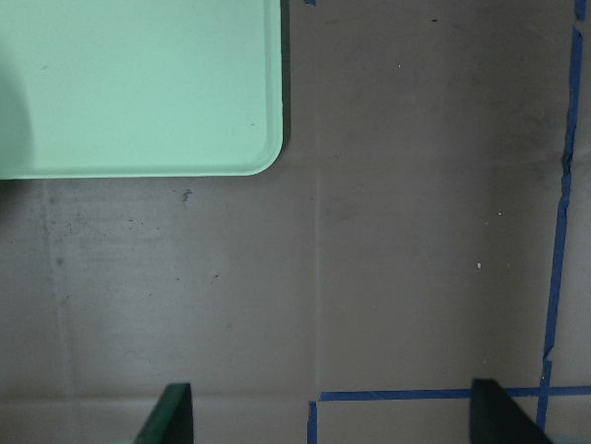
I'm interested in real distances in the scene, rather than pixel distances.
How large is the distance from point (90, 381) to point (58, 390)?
3.4 centimetres

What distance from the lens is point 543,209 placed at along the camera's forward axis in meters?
0.433

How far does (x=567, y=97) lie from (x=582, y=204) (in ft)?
0.333

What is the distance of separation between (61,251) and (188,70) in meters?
0.206

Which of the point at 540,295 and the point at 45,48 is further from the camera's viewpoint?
the point at 540,295

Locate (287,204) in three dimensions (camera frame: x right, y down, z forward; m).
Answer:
(-0.008, -0.016, 0.427)

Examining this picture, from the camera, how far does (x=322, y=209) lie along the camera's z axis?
1.405ft

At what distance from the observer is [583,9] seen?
0.400 m

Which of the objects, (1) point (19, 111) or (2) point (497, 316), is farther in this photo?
(2) point (497, 316)

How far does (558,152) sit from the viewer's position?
1.387 feet

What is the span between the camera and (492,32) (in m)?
0.403

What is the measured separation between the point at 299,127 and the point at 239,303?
0.579ft

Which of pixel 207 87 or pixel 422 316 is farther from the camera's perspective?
pixel 422 316

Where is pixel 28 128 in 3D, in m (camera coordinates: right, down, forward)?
(-0.238, -0.083, 0.407)

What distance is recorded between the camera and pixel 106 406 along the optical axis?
0.460 meters

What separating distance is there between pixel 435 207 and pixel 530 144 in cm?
10.2

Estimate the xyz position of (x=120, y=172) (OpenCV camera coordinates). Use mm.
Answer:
(-159, -45, 416)

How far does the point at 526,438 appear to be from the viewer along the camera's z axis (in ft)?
0.363

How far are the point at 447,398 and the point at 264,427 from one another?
0.626ft

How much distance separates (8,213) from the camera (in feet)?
1.384

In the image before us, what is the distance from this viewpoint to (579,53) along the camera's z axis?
407mm
